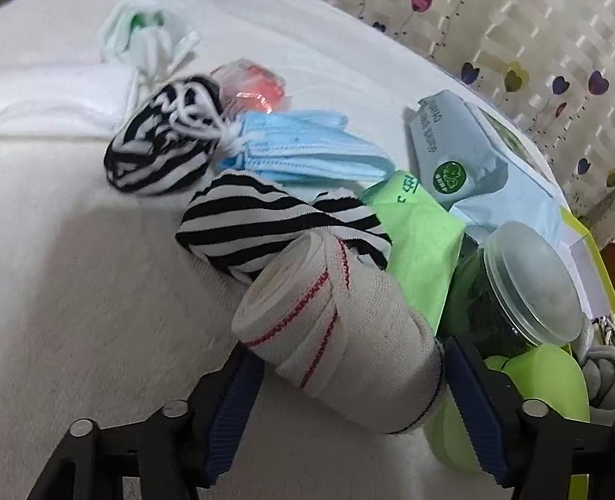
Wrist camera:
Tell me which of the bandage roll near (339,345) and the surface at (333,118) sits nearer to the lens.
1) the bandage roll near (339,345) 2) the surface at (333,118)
1
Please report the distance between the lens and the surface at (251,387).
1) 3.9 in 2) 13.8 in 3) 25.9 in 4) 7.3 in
1
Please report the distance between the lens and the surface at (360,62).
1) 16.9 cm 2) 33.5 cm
2
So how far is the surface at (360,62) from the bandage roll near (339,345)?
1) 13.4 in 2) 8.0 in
1
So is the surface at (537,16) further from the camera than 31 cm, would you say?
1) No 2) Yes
2
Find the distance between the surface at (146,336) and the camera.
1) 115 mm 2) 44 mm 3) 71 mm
1
